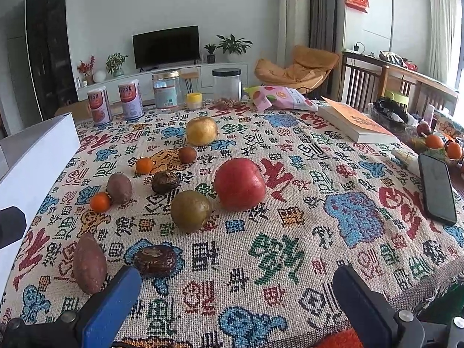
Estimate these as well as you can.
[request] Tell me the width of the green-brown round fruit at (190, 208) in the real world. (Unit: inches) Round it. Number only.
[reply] 2
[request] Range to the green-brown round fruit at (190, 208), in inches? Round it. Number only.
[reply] 10
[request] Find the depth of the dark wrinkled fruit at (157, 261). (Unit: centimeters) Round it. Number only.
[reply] 21
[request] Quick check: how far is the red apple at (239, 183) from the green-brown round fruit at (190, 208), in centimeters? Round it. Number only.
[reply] 6
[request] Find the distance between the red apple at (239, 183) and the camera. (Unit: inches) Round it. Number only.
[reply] 10
